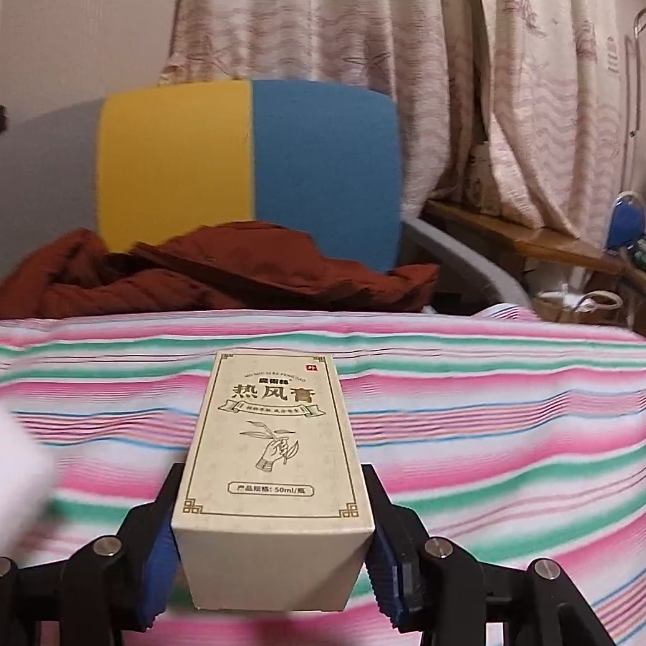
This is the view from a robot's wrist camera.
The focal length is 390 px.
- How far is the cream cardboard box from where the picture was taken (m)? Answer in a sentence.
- The cream cardboard box is at a depth of 0.091 m.
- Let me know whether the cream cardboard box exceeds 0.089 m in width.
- no
